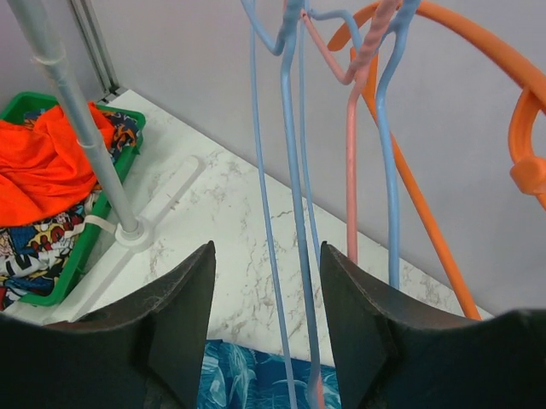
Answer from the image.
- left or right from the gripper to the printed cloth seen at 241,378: Left.
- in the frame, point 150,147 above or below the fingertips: Above.
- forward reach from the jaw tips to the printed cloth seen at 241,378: 31 mm.
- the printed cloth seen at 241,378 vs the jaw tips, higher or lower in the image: Lower.
